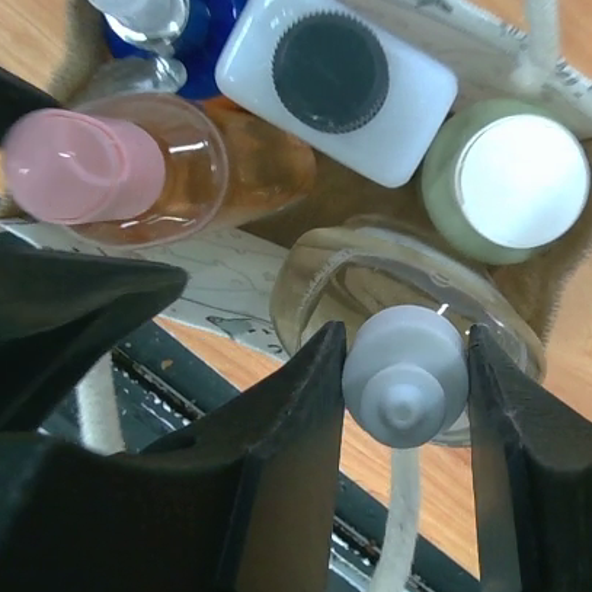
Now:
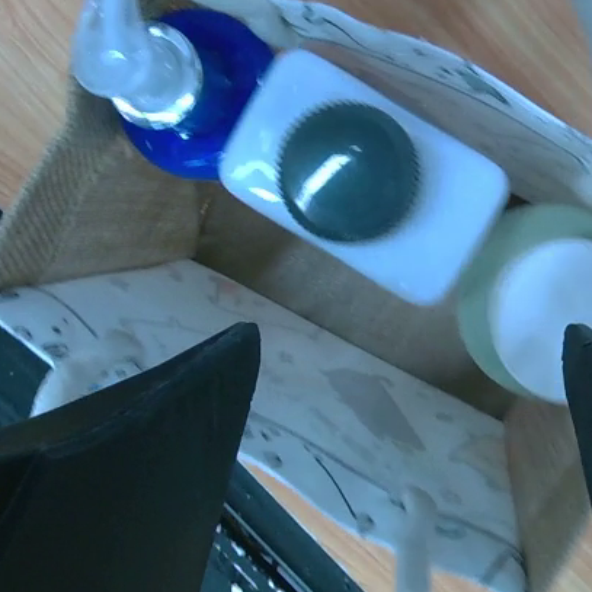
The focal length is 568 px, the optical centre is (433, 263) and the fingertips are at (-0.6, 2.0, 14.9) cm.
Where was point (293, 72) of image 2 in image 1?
out of view
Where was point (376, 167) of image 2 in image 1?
[355, 67]
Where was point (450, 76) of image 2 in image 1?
out of view
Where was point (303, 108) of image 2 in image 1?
[292, 17]
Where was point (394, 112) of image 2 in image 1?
[365, 22]
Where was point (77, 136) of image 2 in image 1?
[75, 65]
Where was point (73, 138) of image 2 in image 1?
[71, 67]
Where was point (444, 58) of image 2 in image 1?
out of view
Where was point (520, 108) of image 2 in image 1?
[460, 12]
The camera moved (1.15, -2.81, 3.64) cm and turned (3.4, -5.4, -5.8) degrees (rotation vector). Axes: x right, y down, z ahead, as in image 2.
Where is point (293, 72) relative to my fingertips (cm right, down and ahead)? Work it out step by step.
In image 1: out of view, so can't triangulate
Depth ≈ 15.3 cm
Right of the camera = (x - centre x) * depth / focal length = (293 - 433) * 15.3 / 568 = -3.8 cm
Down from the camera = (y - centre y) * depth / focal length = (72 - 263) * 15.3 / 568 = -5.1 cm
Offset = (right, down, depth) - fingertips = (-3.8, -5.1, 15.3) - (-0.6, 2.0, 14.9) = (-3.2, -7.1, 0.4) cm
If I closed now, would that point be between the fingertips? no
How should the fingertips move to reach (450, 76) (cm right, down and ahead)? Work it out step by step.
In image 1: out of view, so can't triangulate
Depth ≈ 17.3 cm
Right of the camera = (x - centre x) * depth / focal length = (450 - 433) * 17.3 / 568 = 0.5 cm
Down from the camera = (y - centre y) * depth / focal length = (76 - 263) * 17.3 / 568 = -5.7 cm
Offset = (right, down, depth) - fingertips = (0.5, -5.7, 17.3) - (-0.6, 2.0, 14.9) = (1.1, -7.7, 2.4) cm
If I closed now, would that point be between the fingertips? no
